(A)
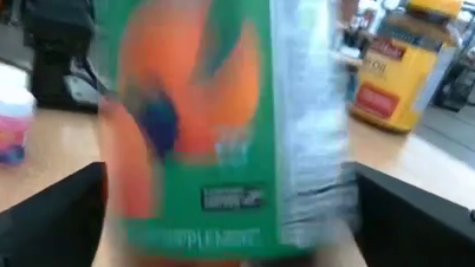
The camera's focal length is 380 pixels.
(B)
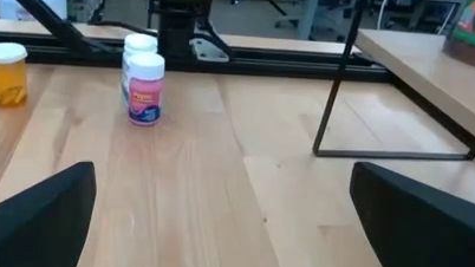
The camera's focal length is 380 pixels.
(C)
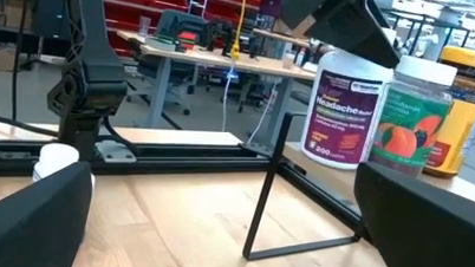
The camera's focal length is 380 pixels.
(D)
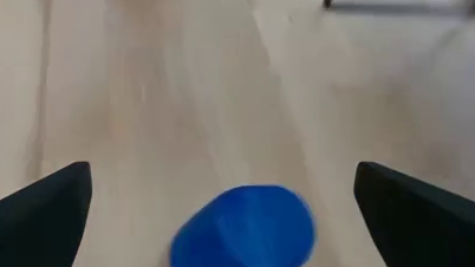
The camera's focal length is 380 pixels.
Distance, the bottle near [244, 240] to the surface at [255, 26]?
About 254 millimeters.
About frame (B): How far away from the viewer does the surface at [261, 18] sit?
About 3638 millimeters.
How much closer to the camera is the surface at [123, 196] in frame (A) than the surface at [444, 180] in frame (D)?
232 millimeters.
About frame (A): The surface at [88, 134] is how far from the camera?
About 491 millimeters.
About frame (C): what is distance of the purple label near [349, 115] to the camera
About 361 millimeters.
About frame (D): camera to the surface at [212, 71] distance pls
About 318 millimeters.
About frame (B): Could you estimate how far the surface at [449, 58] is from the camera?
About 336 millimeters.
